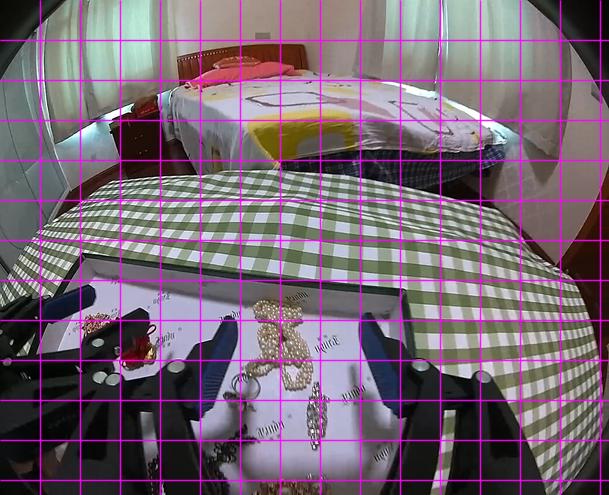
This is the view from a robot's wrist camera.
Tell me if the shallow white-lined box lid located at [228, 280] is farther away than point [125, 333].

yep

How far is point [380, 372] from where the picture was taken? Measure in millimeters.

It's 86 millimetres away.

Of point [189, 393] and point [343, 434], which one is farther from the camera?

Point [343, 434] sits farther back.

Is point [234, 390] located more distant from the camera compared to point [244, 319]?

nope

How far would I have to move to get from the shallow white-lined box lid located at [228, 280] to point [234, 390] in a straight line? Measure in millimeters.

My estimate is 81 millimetres.

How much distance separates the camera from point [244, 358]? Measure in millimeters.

Somewhere near 155 millimetres.

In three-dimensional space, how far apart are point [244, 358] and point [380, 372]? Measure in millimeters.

Around 103 millimetres.

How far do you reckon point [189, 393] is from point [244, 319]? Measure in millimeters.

Roughly 111 millimetres.

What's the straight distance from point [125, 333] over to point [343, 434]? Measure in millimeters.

Around 145 millimetres, point to point.

